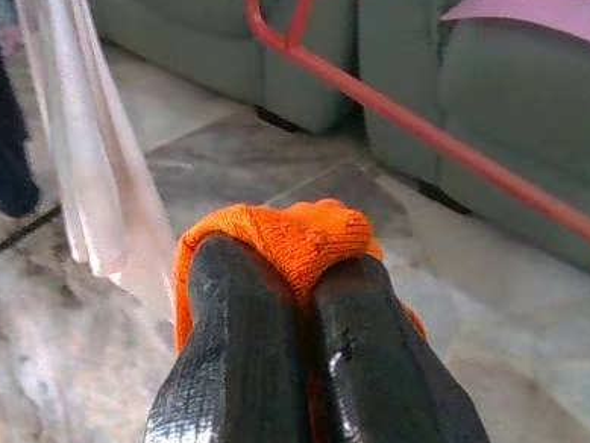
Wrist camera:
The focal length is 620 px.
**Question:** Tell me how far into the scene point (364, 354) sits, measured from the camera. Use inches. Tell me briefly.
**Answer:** Seen from the camera, point (364, 354) lies at a depth of 2.6 in.

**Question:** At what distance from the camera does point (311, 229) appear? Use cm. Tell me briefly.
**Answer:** The range from the camera to point (311, 229) is 8.5 cm.

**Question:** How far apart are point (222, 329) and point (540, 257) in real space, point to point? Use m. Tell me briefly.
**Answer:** Going straight from point (222, 329) to point (540, 257) covers 1.122 m.

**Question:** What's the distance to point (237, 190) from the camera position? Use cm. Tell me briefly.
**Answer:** The depth of point (237, 190) is 123.1 cm.

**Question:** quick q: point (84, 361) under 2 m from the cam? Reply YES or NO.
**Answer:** YES

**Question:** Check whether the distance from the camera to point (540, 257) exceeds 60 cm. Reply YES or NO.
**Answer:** YES

